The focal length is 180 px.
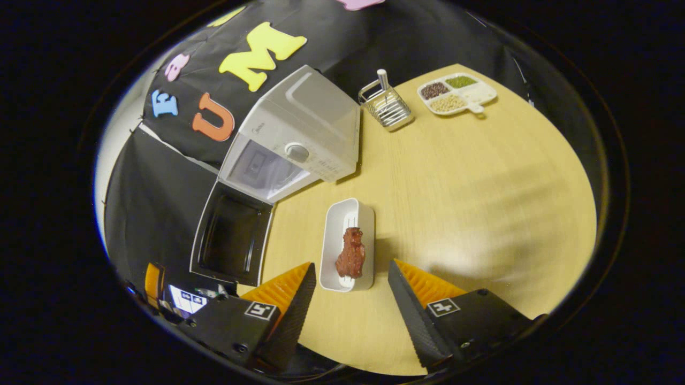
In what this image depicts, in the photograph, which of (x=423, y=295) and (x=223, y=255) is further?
(x=223, y=255)

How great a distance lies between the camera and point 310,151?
285 mm

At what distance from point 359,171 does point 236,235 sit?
0.45 m

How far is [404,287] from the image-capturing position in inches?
3.76

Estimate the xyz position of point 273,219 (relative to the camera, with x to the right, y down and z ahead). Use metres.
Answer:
(-0.255, 0.095, 0.569)

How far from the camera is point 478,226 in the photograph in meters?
0.16

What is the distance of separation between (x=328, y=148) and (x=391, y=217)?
171mm

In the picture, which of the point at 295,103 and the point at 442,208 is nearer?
the point at 442,208

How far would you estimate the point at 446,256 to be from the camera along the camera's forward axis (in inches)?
6.66

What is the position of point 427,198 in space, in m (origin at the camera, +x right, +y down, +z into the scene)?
(0.120, 0.004, 0.227)

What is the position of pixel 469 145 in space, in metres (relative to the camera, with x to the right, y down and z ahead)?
(0.198, -0.091, 0.207)

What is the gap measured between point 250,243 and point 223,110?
73.0 cm

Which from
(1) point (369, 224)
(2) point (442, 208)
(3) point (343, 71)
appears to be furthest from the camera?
(3) point (343, 71)

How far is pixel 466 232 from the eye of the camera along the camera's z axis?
0.543 feet

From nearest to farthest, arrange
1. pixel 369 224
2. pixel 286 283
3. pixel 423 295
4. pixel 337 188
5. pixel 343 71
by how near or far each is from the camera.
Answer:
pixel 423 295
pixel 286 283
pixel 369 224
pixel 337 188
pixel 343 71

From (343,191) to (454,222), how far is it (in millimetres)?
237

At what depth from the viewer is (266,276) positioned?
441 mm

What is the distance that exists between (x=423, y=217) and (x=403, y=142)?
18.2 cm

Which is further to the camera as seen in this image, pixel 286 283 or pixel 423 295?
pixel 286 283

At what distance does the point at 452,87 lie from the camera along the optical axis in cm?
24.2

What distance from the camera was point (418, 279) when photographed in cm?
10.1

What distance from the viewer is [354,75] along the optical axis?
1.578 ft

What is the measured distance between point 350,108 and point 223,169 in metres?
0.42
